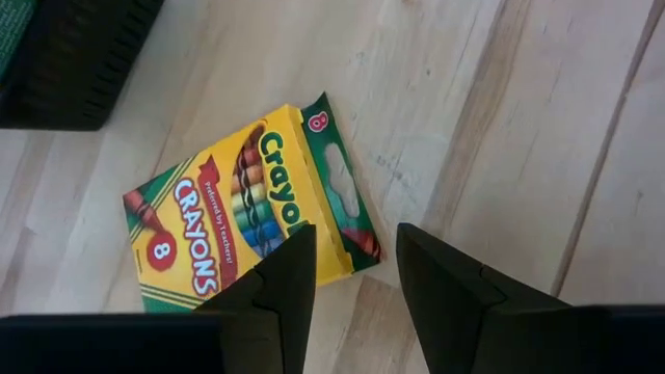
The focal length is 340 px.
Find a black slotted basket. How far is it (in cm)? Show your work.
Location: (84, 36)
Opposite edges: (24, 36), (123, 82)
Size in the image = sqrt((123 - 24)**2 + (82 - 36)**2) = 109 px
Real size ~ 4.9 cm
Depth = focal length * real size / size in the image = 340 * 4.9 / 109 = 15.3 cm
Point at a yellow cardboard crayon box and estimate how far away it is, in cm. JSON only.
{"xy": [215, 213], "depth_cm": 14.1}
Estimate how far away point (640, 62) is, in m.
0.10
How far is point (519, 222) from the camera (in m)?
0.11
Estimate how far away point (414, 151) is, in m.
0.13
